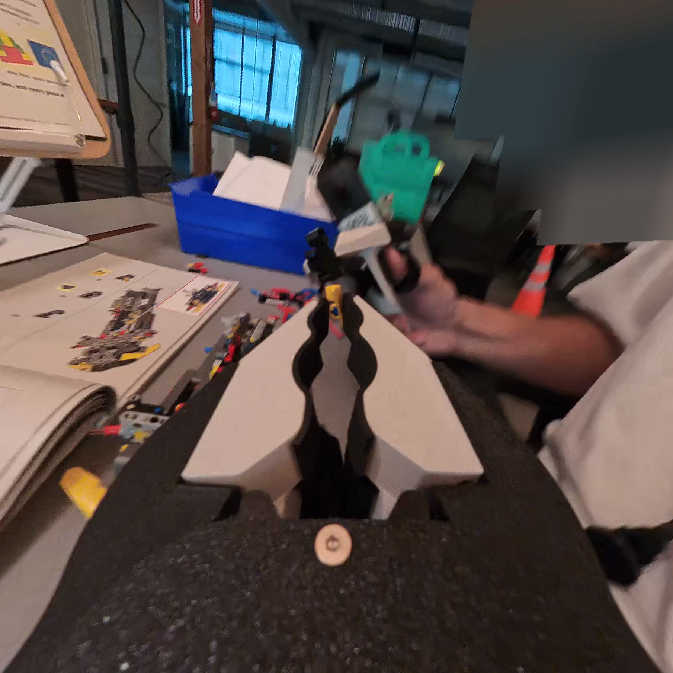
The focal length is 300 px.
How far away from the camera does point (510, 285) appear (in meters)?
3.59

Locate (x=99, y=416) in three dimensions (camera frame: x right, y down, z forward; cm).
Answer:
(-16.0, 5.4, 20.3)

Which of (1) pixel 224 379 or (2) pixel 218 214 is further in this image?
(2) pixel 218 214

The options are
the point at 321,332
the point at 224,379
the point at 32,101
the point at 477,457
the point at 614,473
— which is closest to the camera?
the point at 477,457

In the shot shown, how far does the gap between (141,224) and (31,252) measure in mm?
216

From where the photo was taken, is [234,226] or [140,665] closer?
[140,665]

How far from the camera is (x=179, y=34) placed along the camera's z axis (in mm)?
4658

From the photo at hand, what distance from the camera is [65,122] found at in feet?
1.22

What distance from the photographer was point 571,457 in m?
0.27

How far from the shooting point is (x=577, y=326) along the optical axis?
1.078 ft

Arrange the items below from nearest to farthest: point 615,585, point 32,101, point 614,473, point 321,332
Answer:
1. point 321,332
2. point 615,585
3. point 614,473
4. point 32,101

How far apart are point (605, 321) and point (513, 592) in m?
0.39

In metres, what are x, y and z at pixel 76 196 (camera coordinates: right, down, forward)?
(-1.693, -0.911, 1.963)

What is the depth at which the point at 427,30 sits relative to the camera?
15.120 feet

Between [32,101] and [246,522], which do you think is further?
[32,101]

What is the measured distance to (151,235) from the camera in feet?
1.75

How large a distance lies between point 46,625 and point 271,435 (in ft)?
0.14

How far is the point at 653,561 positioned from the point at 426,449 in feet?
0.77

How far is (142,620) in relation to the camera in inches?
1.65

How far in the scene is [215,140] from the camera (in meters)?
4.64

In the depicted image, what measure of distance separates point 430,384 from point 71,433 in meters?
0.22

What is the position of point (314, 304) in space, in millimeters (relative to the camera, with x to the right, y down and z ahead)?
(-9, -13, 125)

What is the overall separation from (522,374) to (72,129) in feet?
2.06
